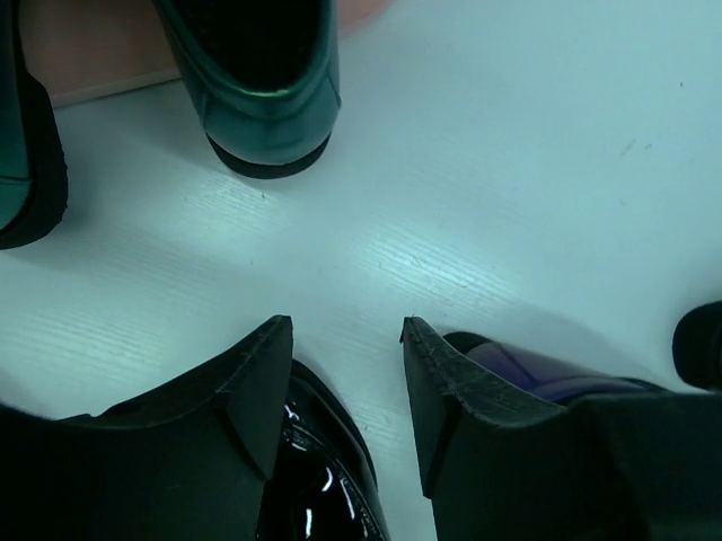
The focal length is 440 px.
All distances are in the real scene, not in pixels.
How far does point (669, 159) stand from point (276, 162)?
0.325 meters

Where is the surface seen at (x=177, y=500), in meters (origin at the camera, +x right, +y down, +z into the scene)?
(-0.027, 0.032, 0.063)

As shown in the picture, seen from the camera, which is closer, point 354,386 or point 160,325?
point 160,325

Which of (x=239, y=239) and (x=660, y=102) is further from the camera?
(x=660, y=102)

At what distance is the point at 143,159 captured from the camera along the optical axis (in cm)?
27.6

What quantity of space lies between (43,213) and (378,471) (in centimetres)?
26.7

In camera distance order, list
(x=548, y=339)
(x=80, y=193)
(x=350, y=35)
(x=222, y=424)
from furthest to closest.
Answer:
(x=548, y=339), (x=350, y=35), (x=80, y=193), (x=222, y=424)

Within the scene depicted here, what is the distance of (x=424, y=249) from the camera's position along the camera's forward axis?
31.9 cm

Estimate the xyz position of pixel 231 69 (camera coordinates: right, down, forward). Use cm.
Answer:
(-5.0, -7.9, 16.7)

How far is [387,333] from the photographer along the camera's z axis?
318 millimetres

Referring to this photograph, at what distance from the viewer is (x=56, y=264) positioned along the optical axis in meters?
0.271

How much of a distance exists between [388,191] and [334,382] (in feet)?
0.461

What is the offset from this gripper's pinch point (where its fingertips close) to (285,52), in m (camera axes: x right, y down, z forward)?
(-0.025, -0.104, 0.023)

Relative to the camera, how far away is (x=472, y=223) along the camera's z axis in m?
0.325

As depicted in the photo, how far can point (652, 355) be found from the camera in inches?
14.43

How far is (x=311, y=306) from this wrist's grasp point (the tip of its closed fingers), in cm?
15.9

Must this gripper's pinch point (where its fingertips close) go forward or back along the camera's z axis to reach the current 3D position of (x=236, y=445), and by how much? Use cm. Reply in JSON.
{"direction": "back", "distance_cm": 6.4}

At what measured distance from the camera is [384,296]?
31.5 cm

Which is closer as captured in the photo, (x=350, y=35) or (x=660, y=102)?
(x=350, y=35)

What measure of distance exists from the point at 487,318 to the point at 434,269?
5.7 centimetres

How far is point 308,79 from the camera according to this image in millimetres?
174

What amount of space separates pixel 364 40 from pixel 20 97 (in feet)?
0.664

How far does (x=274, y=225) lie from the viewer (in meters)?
0.296

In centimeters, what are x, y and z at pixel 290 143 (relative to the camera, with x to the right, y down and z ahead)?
(-3.4, -6.2, 20.5)

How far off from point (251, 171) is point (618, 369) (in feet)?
1.066

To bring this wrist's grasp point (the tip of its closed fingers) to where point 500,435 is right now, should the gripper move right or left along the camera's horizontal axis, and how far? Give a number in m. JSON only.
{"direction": "right", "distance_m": 0.020}

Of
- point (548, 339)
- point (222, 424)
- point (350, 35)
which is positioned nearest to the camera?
point (222, 424)
